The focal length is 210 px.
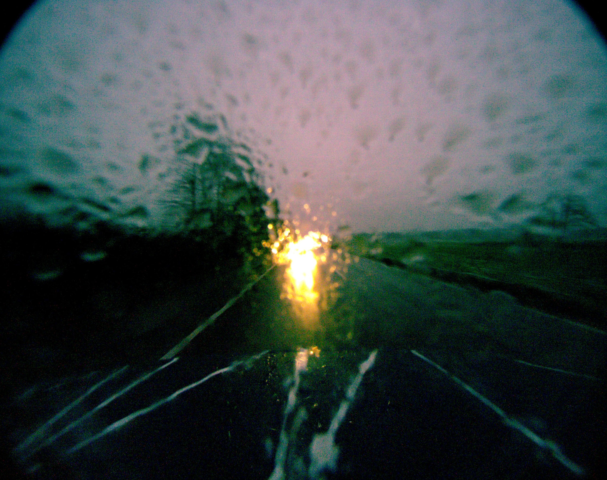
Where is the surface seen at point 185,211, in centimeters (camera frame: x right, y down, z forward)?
(-1347, -350, 2407)

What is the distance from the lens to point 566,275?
1472 cm

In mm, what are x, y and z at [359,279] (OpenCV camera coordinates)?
(2311, 1569, 8958)

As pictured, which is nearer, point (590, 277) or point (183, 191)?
point (590, 277)

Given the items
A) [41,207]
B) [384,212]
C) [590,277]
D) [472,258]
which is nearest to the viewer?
[384,212]

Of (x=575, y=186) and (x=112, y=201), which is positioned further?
(x=112, y=201)

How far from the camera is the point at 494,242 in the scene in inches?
3106

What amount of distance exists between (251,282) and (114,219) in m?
5.51

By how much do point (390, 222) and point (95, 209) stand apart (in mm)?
9931

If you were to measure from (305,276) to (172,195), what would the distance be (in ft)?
65.9

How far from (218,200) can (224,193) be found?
64.9 inches

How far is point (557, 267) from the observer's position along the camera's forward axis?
59.9ft

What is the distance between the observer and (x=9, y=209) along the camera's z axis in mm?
5238

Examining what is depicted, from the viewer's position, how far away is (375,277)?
30.5ft

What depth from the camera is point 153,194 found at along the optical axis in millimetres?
21427

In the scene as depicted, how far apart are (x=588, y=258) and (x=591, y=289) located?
25.3 m

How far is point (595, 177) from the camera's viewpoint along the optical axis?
1352 millimetres

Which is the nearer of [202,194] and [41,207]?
[41,207]

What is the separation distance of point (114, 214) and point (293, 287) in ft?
23.7

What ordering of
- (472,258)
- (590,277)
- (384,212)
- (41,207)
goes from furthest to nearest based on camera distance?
(472,258) → (590,277) → (41,207) → (384,212)

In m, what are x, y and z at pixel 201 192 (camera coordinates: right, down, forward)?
(-12.07, -5.77, 24.84)

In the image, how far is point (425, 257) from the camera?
28587mm

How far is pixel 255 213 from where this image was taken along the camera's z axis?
105 feet
